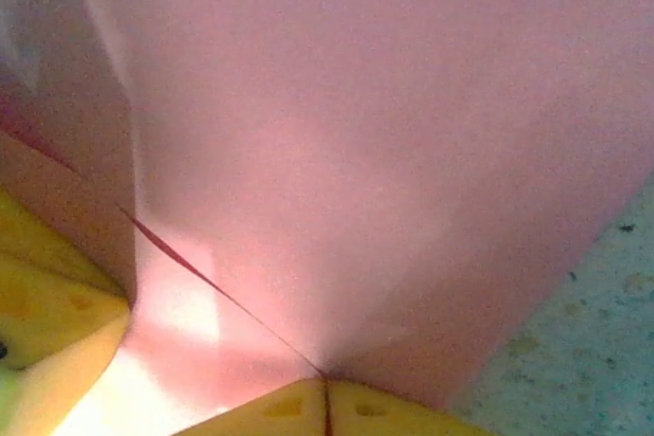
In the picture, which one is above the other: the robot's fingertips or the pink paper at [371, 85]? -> the pink paper at [371, 85]
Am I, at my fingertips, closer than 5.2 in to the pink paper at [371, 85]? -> yes
